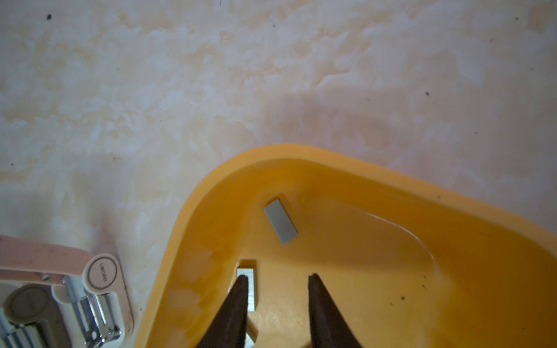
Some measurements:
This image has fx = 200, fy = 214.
Q1. Say the depth of the grey staples at 280,221.
A1. approx. 137 millimetres

Q2. Along the viewing direction, how far away is point 277,328?
A2. approx. 136 millimetres

Q3. Compute the depth of point 373,24 in camera coordinates.
A3. approx. 140 millimetres

Q4. What distance is point 353,309 from the camera at?
A4. approx. 130 millimetres

Q5. Compute the depth of point 254,300 in camera coordinates.
A5. approx. 136 millimetres

Q6. Checking: how far is point 397,85 from my camera right now?
A6. approx. 136 millimetres

Q7. What's the spatial distance between point 373,24 and the grey staples at 280,221?
A7. approx. 148 millimetres

